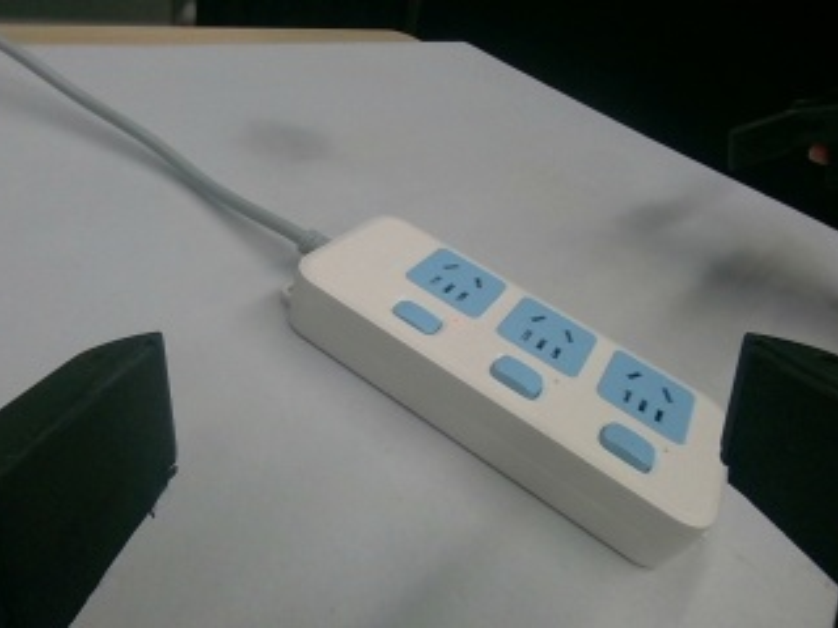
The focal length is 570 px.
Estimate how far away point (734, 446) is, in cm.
7.5
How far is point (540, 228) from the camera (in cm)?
35.3
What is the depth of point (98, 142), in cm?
29.3
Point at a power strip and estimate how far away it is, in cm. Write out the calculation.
Position in the image: (566, 412)
Endpoints: (322, 248), (717, 511)
Span in the image = √((717 − 322)² + (511 − 248)²) = 475 px
Physical span ≈ 16.2 cm
Distance from the camera = focal length × physical span / span in the image = 570 × 16.2 / 475 = 19.4 cm
